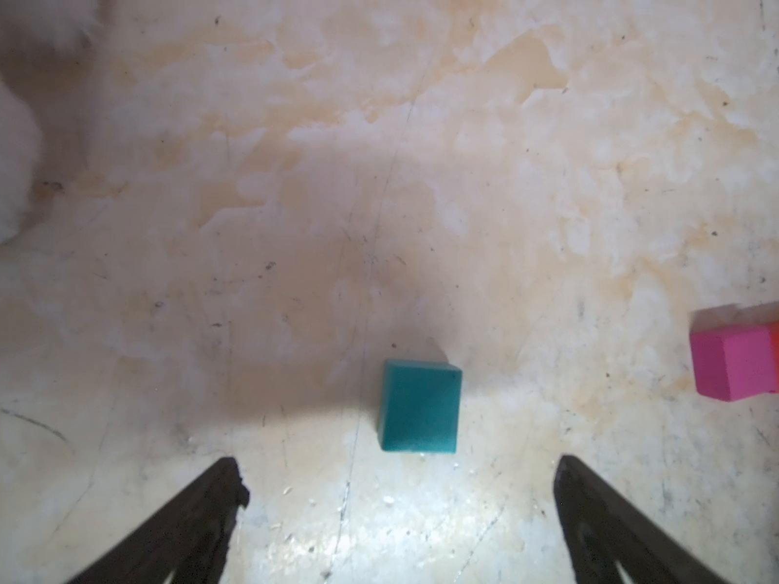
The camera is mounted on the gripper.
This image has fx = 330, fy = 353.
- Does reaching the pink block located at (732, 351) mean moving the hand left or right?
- Right.
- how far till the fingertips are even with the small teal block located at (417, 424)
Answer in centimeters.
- 2.7 centimeters.
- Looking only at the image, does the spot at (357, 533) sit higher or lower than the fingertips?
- Lower.
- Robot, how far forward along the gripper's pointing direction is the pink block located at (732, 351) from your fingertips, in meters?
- 0.064 meters.
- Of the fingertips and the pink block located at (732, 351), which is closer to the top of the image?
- The pink block located at (732, 351).
